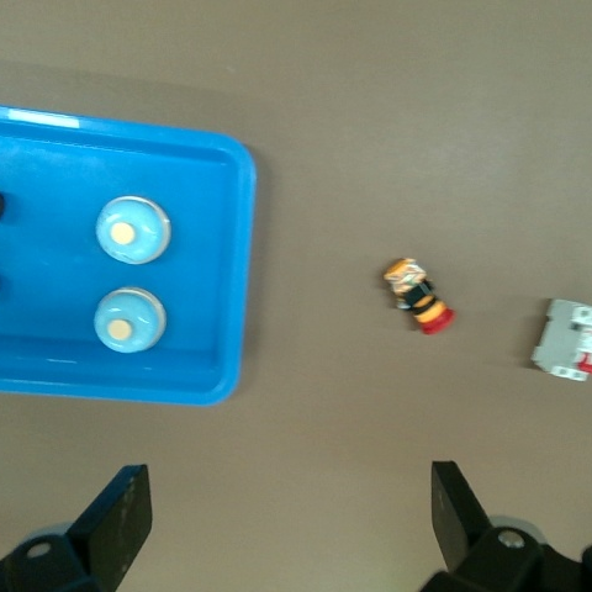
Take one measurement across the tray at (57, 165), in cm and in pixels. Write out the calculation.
Real size ≈ 26.2 cm
Edge pixels: (71, 395), (92, 117)
Size in pixels = √((92 − 71)² + (395 − 117)²) = 279 px
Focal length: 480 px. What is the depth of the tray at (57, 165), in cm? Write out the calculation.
Distance = focal length × real size / size in pixels = 480 × 26.2 / 279 = 45.1 cm
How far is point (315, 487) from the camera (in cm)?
54.8
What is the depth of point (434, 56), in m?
0.455
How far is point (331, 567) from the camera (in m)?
0.575
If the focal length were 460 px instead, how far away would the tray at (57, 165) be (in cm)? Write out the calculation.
Distance = focal length × real size / size in pixels = 460 × 26.2 / 279 = 43.2 cm
